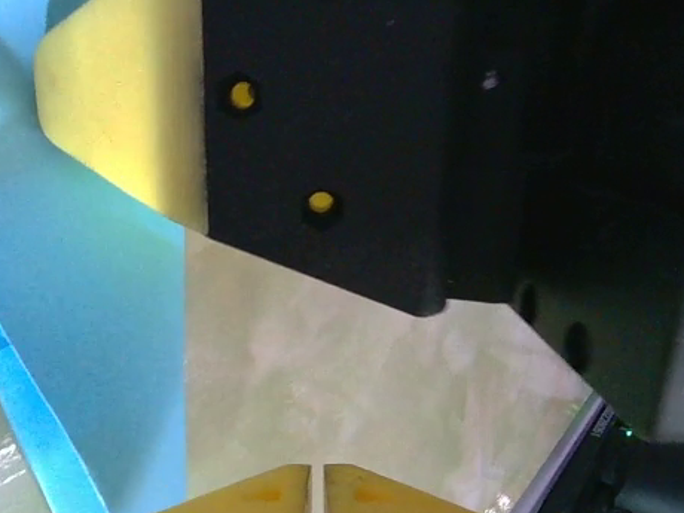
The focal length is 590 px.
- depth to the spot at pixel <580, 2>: 7.4 centimetres
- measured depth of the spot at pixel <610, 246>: 6.9 centimetres
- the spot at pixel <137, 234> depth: 11.1 centimetres
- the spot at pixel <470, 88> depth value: 7.7 centimetres
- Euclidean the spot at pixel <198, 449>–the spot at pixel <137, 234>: 5.2 centimetres
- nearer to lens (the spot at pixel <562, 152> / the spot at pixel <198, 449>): the spot at pixel <562, 152>
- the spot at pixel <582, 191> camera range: 7.6 centimetres
